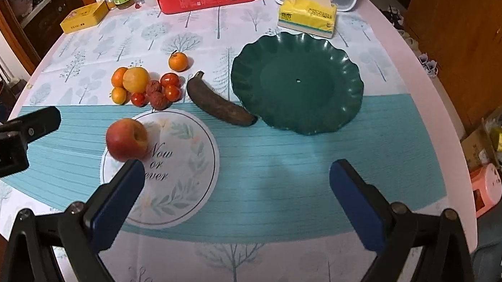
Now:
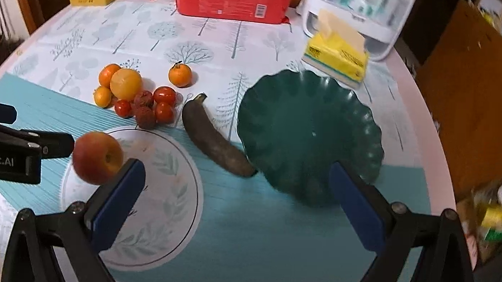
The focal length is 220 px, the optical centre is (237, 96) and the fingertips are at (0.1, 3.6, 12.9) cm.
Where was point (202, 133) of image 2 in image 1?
[206, 101]
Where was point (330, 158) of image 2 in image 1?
[316, 97]
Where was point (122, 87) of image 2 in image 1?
[134, 82]
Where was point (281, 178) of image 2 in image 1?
[278, 119]
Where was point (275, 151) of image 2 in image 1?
[269, 100]
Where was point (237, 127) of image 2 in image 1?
[233, 89]
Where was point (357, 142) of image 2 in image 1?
[337, 81]
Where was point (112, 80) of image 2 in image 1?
[124, 79]
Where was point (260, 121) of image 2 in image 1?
[250, 80]
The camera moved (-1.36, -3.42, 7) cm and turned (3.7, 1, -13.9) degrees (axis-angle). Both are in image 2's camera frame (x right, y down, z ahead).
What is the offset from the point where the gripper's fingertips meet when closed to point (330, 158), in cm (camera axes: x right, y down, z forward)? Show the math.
Match in image 1: (316, 97)
Lens distortion: too large to triangulate
Depth by eye: about 29.4 cm
Right of the camera: about 13.8 cm
Down from the camera: about 9.1 cm
Offset = (right, down, depth) - fingertips = (13.8, 9.1, 29.4) - (0.1, 3.6, 12.9) = (13.7, 5.5, 16.5) cm
Between the fingers? no
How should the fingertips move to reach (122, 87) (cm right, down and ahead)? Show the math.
Match in image 1: (134, 82)
Lens distortion: too large to triangulate
Depth by eye: about 29.8 cm
Right of the camera: about -17.2 cm
Down from the camera: about -1.4 cm
Offset = (right, down, depth) - fingertips = (-17.2, -1.4, 29.8) - (0.1, 3.6, 12.9) = (-17.3, -5.0, 16.9) cm
Between the fingers? no
